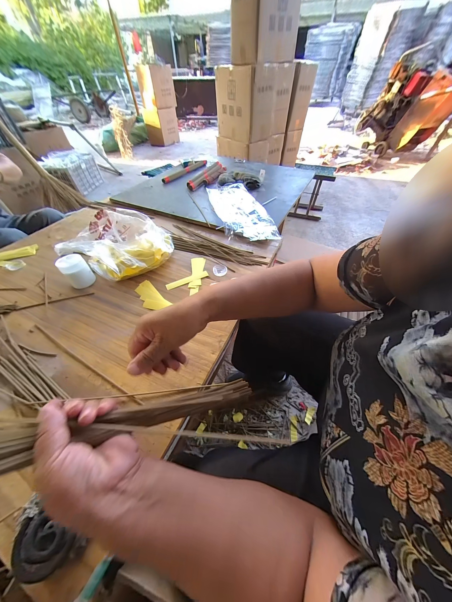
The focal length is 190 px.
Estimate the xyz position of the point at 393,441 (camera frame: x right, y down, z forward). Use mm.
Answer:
(127, 107, 147)

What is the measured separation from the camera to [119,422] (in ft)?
0.65

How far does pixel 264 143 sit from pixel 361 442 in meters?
2.01

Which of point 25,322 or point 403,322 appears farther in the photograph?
point 25,322

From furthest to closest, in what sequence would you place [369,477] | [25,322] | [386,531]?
[25,322], [369,477], [386,531]

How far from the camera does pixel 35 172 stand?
1.57 metres

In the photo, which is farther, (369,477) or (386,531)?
(369,477)

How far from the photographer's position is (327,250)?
48.90 inches

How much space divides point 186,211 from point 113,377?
0.57 metres

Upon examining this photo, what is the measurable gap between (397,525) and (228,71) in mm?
2265

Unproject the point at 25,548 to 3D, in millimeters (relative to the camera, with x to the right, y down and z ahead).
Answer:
(-208, 258, 202)

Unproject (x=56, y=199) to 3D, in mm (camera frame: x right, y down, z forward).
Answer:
(-1395, -842, 1595)

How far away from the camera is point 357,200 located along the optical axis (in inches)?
67.62

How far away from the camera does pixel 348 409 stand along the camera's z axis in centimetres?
20.2

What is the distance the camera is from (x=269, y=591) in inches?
6.01

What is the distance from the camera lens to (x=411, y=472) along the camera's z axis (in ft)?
0.43

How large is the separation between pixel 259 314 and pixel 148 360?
16.6cm

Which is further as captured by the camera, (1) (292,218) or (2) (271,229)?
(1) (292,218)

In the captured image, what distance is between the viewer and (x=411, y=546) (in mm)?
115

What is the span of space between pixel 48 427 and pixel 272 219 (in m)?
0.67

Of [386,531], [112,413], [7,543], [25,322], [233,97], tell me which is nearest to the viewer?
[386,531]

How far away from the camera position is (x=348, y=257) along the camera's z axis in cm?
24.1

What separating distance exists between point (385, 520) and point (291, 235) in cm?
140.4
